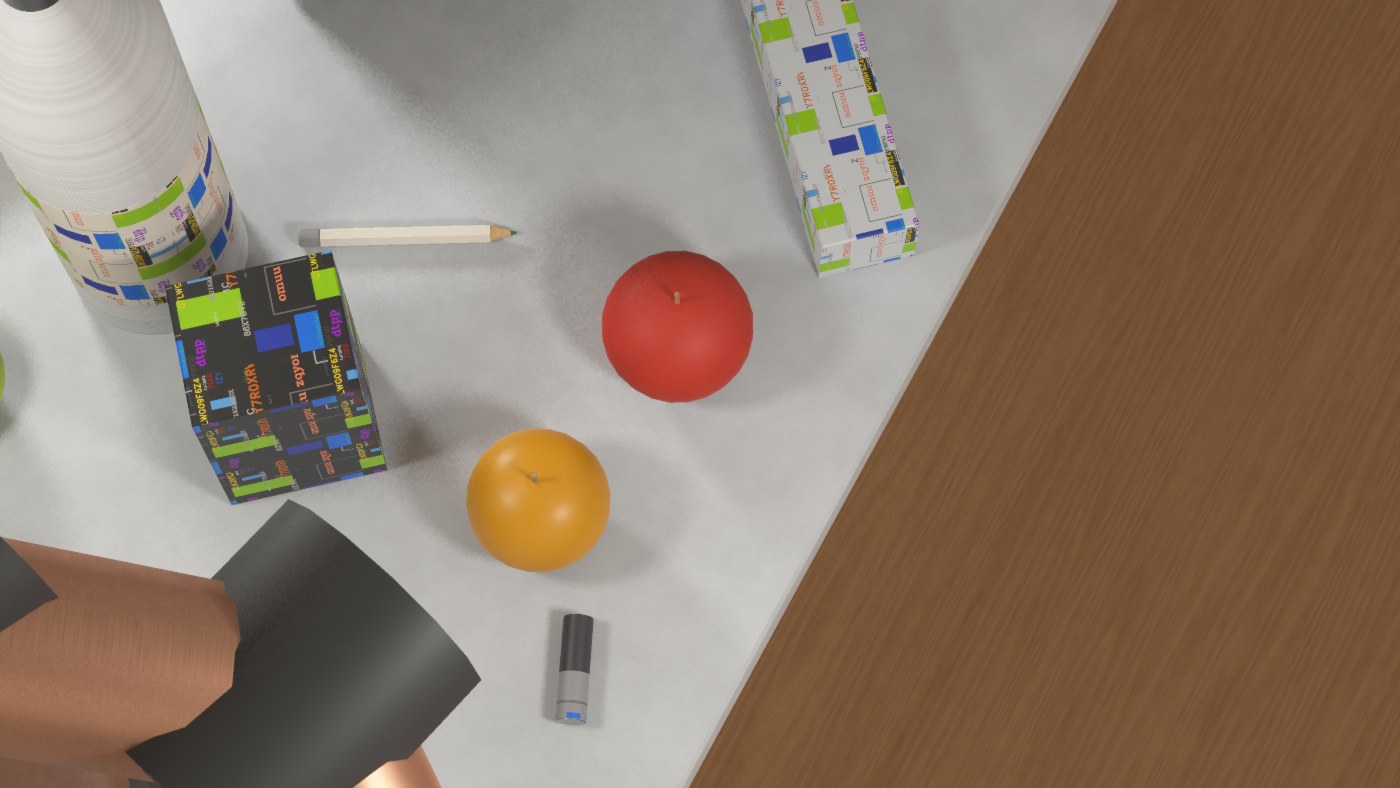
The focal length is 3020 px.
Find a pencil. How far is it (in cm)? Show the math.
Location: (401, 235)
Endpoints: (298, 238), (516, 232)
Span in the image = √((516 - 298)² + (238 - 232)²) = 218 px
Real span ≈ 10.6 cm
Depth = focal length × real span / span in the image = 3020 × 10.6 / 218 = 146.8 cm
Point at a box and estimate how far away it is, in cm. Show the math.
Location: (275, 377)
Endpoints: (186, 398), (363, 359)
Span in the image = √((363 - 186)² + (398 - 359)²) = 181 px
Real span ≈ 7.9 cm
Depth = focal length × real span / span in the image = 3020 × 7.9 / 181 = 131.8 cm
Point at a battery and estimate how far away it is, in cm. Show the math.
Location: (574, 669)
Endpoints: (570, 724), (578, 614)
Span in the image = √((578 - 570)² + (724 - 614)²) = 110 px
Real span ≈ 5.2 cm
Depth = focal length × real span / span in the image = 3020 × 5.2 / 110 = 142.8 cm
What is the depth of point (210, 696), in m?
1.032
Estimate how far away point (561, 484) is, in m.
1.379
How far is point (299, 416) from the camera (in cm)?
134.5
